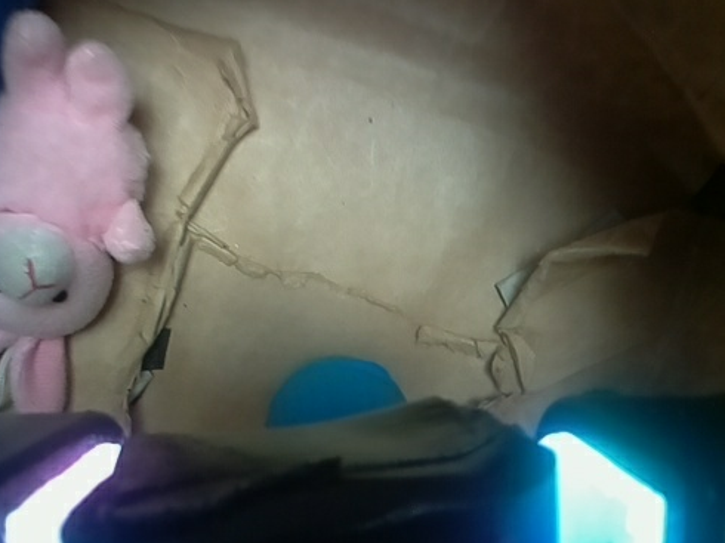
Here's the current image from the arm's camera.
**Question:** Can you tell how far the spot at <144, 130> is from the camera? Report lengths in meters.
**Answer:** It's roughly 0.14 meters from the lens.

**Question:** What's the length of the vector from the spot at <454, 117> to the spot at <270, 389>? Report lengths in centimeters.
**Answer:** About 10 centimeters, straight-line.

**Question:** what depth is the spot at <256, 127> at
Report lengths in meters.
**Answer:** The depth is 0.15 meters.

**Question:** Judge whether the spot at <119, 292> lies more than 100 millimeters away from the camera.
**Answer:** yes

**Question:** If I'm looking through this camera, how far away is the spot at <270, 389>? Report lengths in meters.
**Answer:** About 0.15 meters.

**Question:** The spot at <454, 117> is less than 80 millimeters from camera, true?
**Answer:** no

